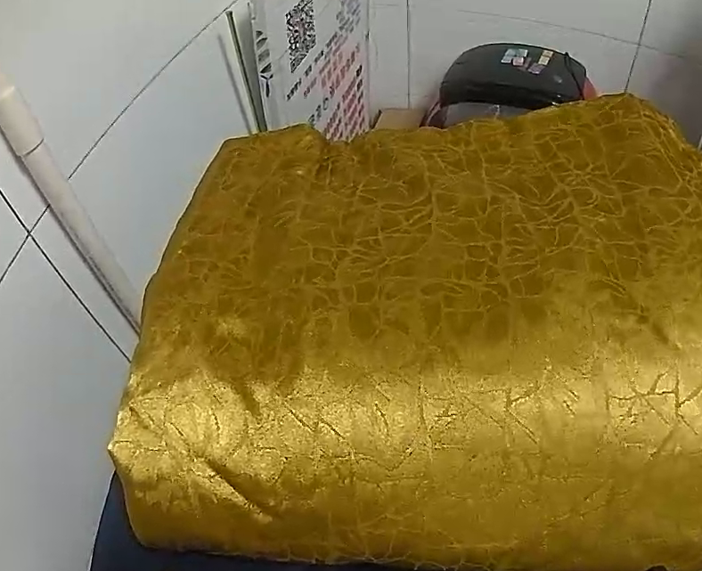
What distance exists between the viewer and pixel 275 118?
2.823ft

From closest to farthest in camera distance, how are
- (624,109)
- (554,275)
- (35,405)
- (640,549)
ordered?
(640,549)
(554,275)
(624,109)
(35,405)

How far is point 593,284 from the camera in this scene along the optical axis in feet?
0.639

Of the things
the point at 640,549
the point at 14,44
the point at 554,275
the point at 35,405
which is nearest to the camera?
the point at 640,549

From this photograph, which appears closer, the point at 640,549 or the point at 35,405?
the point at 640,549

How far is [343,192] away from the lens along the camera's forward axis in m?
0.271

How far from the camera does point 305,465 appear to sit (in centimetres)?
18.0

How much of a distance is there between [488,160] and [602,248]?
8.4 centimetres

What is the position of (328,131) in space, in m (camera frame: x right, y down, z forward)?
(-0.053, -0.331, 1.131)

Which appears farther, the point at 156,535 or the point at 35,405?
the point at 35,405

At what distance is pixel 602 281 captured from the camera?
0.196m

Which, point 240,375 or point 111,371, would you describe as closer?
point 240,375

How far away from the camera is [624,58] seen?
121.0 cm

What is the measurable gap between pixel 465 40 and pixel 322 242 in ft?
4.279

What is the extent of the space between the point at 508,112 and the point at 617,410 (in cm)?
106.7

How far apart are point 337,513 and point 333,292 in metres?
0.084

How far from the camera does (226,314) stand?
224 mm

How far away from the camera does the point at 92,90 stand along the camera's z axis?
1.561 feet

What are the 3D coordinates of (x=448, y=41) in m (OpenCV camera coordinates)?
(0.237, -0.670, 1.350)

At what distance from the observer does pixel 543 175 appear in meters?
0.250

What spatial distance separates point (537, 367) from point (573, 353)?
15mm

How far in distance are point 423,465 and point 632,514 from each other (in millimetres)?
78

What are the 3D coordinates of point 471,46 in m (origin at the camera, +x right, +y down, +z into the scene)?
(0.296, -0.654, 1.338)
